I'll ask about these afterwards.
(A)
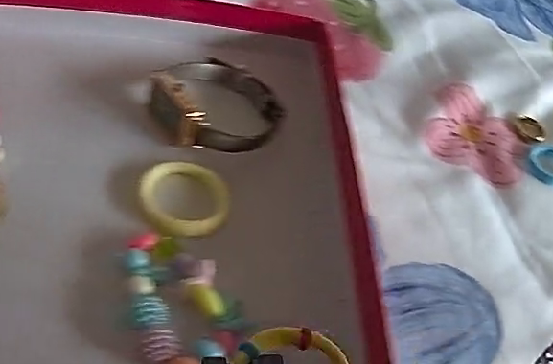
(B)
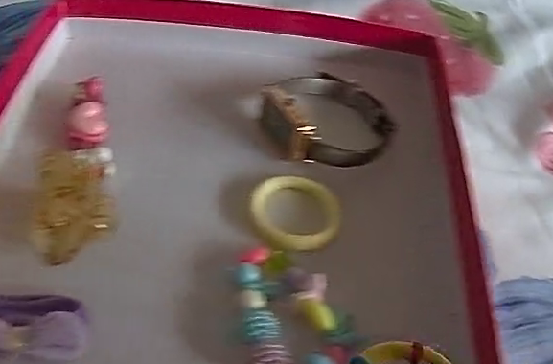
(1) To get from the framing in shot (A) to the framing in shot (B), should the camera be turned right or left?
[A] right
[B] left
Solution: [B] left
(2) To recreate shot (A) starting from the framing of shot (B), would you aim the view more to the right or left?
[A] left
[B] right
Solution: [B] right
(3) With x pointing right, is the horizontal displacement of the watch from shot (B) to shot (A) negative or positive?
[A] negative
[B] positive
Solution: [A] negative
